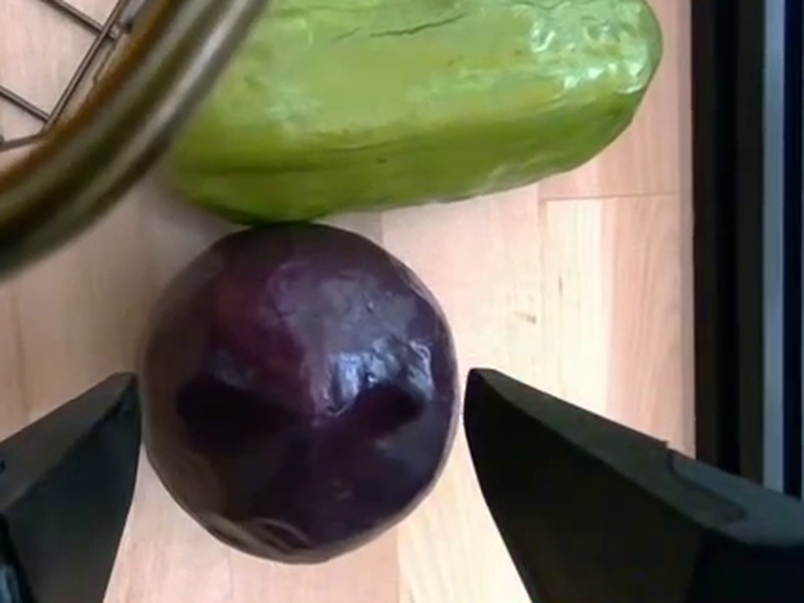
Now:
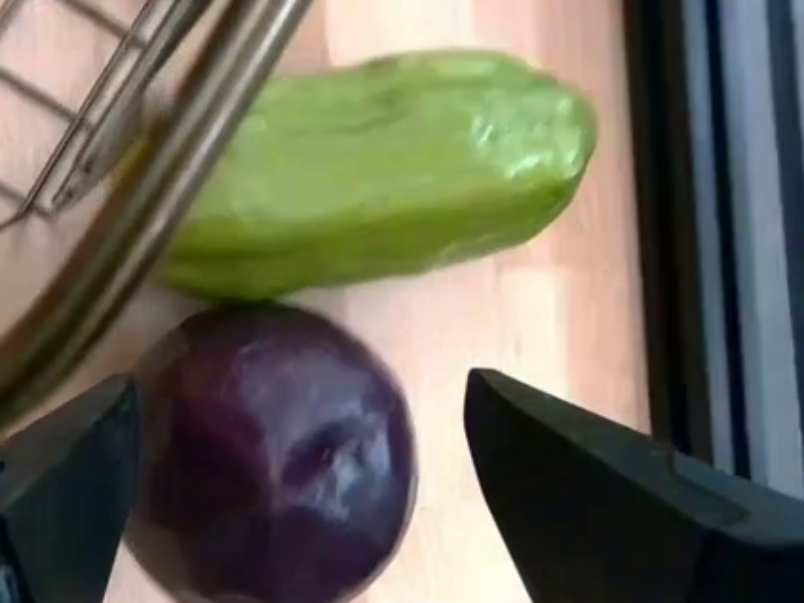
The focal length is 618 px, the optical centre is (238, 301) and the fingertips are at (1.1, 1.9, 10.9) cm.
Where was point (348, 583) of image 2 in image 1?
[384, 513]
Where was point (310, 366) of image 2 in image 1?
[352, 286]
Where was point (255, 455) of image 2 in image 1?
[293, 376]
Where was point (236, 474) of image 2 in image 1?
[271, 396]
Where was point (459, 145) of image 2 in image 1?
[515, 52]
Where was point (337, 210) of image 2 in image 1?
[381, 121]
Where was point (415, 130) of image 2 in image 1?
[468, 34]
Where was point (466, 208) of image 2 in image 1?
[520, 123]
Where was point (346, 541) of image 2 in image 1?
[385, 468]
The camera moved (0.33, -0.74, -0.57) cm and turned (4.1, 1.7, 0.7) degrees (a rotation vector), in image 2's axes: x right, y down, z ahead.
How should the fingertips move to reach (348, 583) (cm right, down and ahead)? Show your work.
Match in image 1: (384, 513)
Lens distortion: small
With the camera's turn undone = (384, 513) rotated by (-4.1, -1.7, -0.7) degrees = (371, 560)
Disparity in x = 371 - 348 = 23 px
Pixels from centre = 371 - 238 = 133 px
Depth = (focal length * move right - pixels from centre * move ahead) / disparity = (618 * 0.33 - 133 * (-0.57)) / 23 = (203.94 - (-75.81)) / 23 = 279.75 / 23 = 12.2 cm
Right of the camera = (x - centre x) * depth / focal length = (348 - 238) * 12.2 / 618 = 2.2 cm
Down from the camera = (y - centre y) * depth / focal length = (583 - 301) * 12.2 / 618 = 5.6 cm
Offset = (right, down, depth) - fingertips = (2.2, 5.6, 12.2) - (1.1, 1.9, 10.9) = (1.1, 3.7, 1.3) cm
If I closed now, would that point be between the fingertips? no
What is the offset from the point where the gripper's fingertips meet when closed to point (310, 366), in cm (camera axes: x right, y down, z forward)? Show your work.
Match in image 1: (352, 286)
Lens distortion: small
With the camera's turn undone = (352, 286) rotated by (-4.1, -1.7, -0.7) degrees = (333, 329)
Disparity in y = 329 - 366 = -37 px
Pixels from centre = 329 - 301 = 28 px
Depth = (focal length * move down - pixels from centre * move ahead) / disparity = (618 * (-0.74) - 28 * (-0.57)) / (-37) = (-457.32 - (-15.96)) / (-37) = -441.36 / (-37) = 11.9 cm
Right of the camera = (x - centre x) * depth / focal length = (310 - 238) * 11.9 / 618 = 1.4 cm
Down from the camera = (y - centre y) * depth / focal length = (366 - 301) * 11.9 / 618 = 1.3 cm
Offset = (right, down, depth) - fingertips = (1.4, 1.3, 11.9) - (1.1, 1.9, 10.9) = (0.3, -0.6, 1.0) cm
If I closed now, would that point be between the fingertips? maybe
